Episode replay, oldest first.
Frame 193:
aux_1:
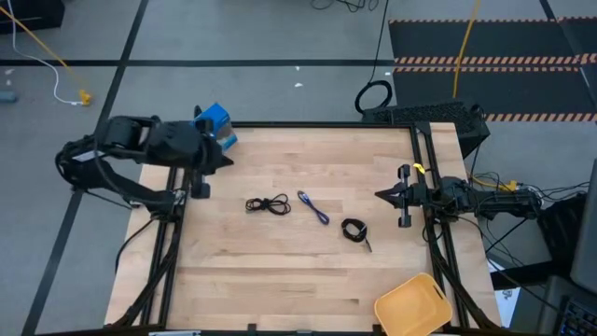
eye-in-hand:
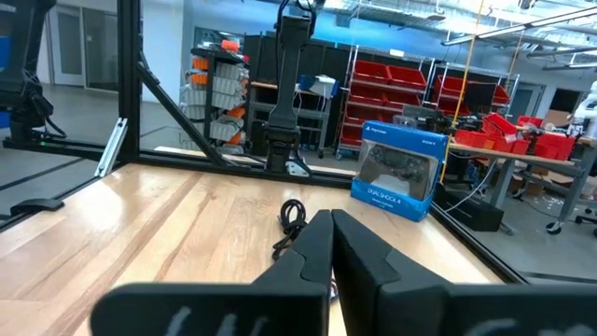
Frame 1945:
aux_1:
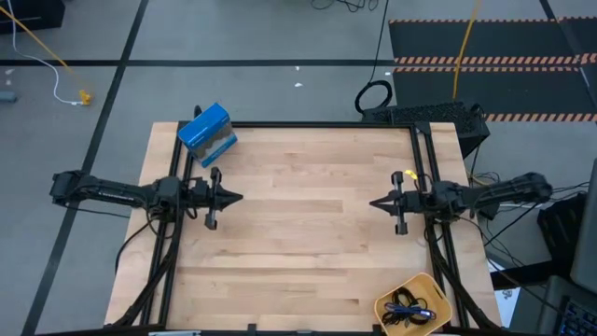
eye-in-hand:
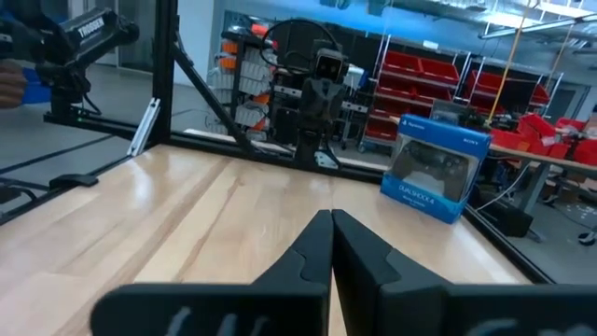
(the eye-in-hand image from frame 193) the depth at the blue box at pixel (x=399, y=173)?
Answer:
About 65.1 centimetres
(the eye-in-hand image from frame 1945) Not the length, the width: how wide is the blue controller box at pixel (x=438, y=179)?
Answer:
About 16.6 centimetres
